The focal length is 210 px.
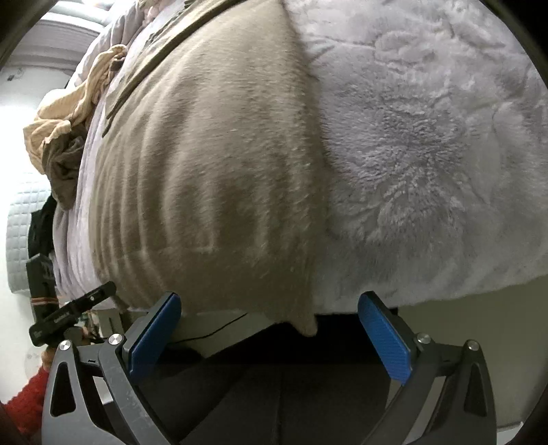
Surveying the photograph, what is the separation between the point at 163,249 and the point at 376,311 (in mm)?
134

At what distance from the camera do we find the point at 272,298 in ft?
0.375

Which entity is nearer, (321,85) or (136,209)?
(321,85)

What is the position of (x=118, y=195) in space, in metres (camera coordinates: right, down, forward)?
(-0.153, -0.037, 0.168)

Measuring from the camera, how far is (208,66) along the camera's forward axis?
0.378 feet

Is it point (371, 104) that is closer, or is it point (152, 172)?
point (371, 104)

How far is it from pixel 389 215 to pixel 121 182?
0.220 meters

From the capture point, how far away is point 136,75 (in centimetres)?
20.7

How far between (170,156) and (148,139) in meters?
0.039

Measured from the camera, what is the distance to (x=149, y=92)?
17.7cm

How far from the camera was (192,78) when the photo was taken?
12.2cm

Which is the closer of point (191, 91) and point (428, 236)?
point (428, 236)

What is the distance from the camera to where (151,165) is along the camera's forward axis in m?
0.128

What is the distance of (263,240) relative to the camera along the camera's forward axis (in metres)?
0.097

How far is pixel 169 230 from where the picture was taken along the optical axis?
12.5 cm

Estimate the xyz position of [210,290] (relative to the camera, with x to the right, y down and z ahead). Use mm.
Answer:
(-39, 37, 128)

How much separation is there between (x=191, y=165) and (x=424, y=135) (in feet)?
0.386
